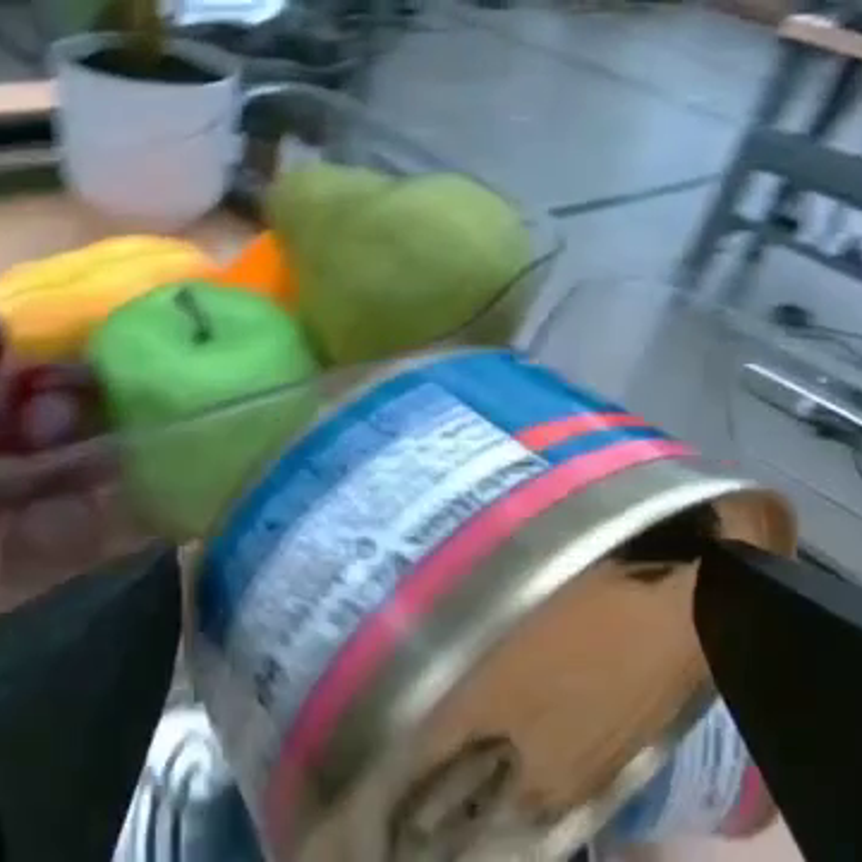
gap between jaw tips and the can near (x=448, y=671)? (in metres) 0.033
